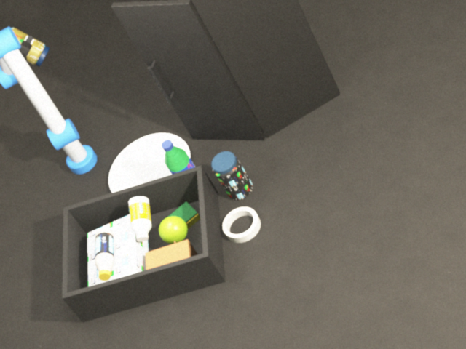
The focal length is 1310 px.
1. I need to know which is nearer the camera, the spot at pixel (62, 105) or the bottle at (104, 252).
bottle at (104, 252)
2. what depth is the jar at (231, 175) at
(Unit: m)
3.40
3. What's the distance to the spot at pixel (211, 241) from the camera position? (Unit: m)
3.31
4. Checking: how far is the spot at pixel (175, 141) from my camera right now? (Unit: m)
3.68
5. I want to know how far the spot at pixel (282, 39) is from the camera. (Unit: m)
3.37
6. How far off is the spot at pixel (248, 137) from whoever took this picture? (Unit: m)
3.58
